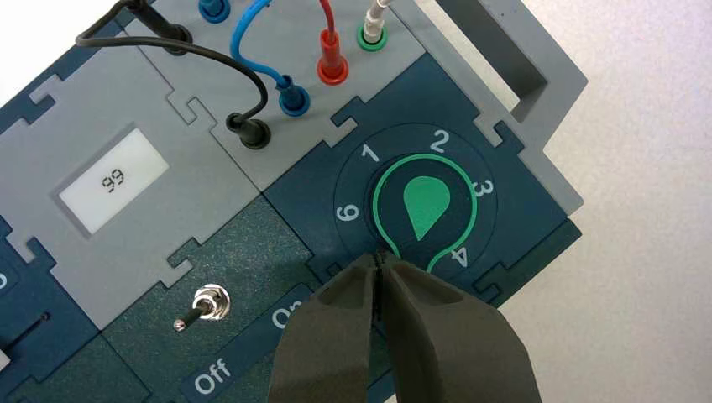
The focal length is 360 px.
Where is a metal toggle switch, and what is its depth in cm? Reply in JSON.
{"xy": [210, 304], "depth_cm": 14.7}
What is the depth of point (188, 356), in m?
0.151
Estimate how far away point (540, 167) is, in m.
0.150
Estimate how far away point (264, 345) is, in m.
0.151
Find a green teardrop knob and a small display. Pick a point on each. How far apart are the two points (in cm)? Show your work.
Green teardrop knob: pixel (426, 205), depth ≈ 13.5 cm
Small display: pixel (114, 178), depth ≈ 15.3 cm
Gap across the image ≈ 13.1 cm
Depth gap = 15.3 − 13.5 = 1.8 cm
Straight-line distance = √(gap across the image² + depth gap²) = √(13.1² + 1.8²) = 13.2 cm
